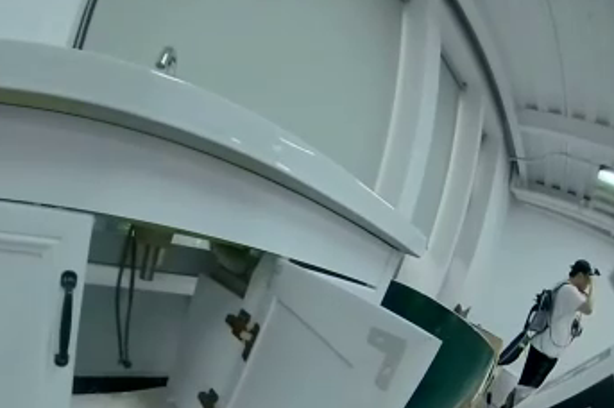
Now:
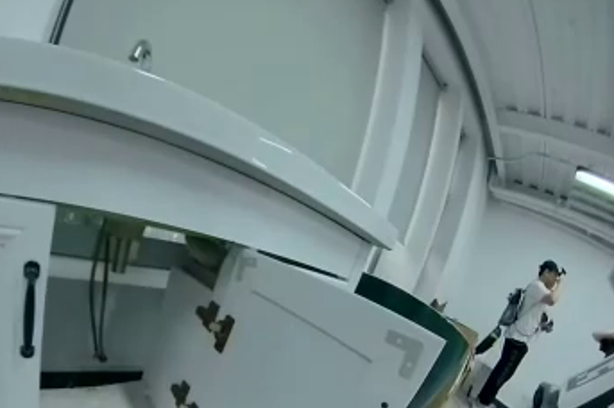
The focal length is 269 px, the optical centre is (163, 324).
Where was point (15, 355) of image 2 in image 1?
[48, 363]
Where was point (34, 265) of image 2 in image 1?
[72, 275]
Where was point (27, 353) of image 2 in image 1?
[62, 362]
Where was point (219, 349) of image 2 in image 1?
[245, 357]
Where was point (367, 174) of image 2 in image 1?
[391, 176]
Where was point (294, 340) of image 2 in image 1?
[324, 347]
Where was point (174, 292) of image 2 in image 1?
[201, 299]
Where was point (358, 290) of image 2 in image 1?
[385, 298]
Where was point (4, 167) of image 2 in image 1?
[32, 176]
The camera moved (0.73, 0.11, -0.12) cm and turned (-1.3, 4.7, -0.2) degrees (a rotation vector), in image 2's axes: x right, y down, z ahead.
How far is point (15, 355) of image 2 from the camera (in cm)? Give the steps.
Match in image 1: (48, 363)
Lens distortion: too large to triangulate
Estimated depth ≈ 32.0 cm
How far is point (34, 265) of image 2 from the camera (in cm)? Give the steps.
Match in image 1: (72, 275)
Lens distortion: too large to triangulate
Estimated depth ≈ 28.2 cm
